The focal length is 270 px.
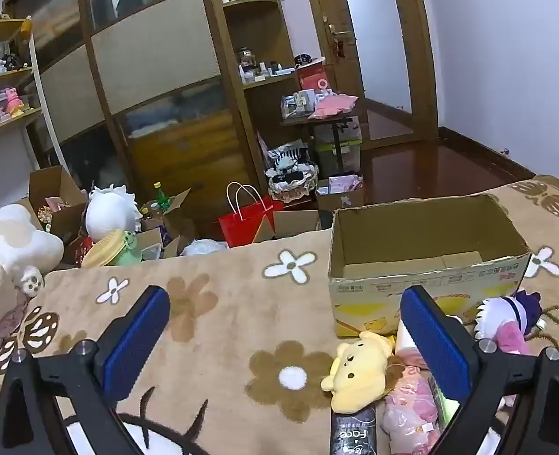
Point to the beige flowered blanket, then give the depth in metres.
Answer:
[219, 319], 0.407 metres

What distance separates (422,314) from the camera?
0.087 meters

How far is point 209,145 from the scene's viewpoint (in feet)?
4.591

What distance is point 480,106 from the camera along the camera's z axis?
136.8 centimetres

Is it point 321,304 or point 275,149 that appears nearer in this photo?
point 321,304

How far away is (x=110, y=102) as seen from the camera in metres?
1.128

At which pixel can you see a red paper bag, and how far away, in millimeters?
(245,221), 949 millimeters

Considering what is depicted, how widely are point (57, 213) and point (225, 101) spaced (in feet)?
3.161

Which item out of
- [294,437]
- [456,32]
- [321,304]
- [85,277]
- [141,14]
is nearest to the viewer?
[294,437]

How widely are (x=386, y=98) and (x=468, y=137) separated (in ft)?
2.371

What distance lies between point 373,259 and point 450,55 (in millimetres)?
2019

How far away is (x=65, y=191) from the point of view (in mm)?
988

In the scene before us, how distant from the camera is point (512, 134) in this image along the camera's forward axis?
1.145 meters

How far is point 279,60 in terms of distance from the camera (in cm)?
132.7

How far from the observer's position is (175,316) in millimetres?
425

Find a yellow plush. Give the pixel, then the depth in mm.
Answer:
[360, 367], 244 mm

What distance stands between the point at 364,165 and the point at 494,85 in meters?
1.109

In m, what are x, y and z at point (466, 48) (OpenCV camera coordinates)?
(1.286, -1.203, 1.241)

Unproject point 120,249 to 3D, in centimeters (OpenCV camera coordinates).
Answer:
(-49.8, 7.6, 75.1)

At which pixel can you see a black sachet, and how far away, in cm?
[354,434], 20.8 cm

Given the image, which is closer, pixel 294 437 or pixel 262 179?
pixel 294 437
